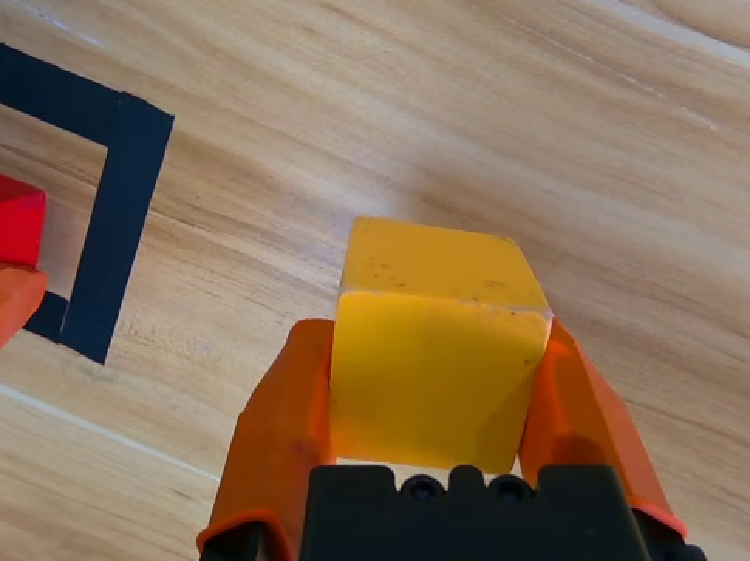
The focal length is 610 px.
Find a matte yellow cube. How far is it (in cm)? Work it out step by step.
Location: (444, 317)
Edges: (334, 334), (539, 360)
Apparent size = sqrt((539 - 334)^2 + (360 - 334)^2) = 207 px
True size: about 4.2 cm
Depth = focal length * true size / apparent size = 610 * 4.2 / 207 = 12.4 cm
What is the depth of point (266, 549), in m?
0.090
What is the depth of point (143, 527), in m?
0.259
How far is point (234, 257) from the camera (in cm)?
22.1
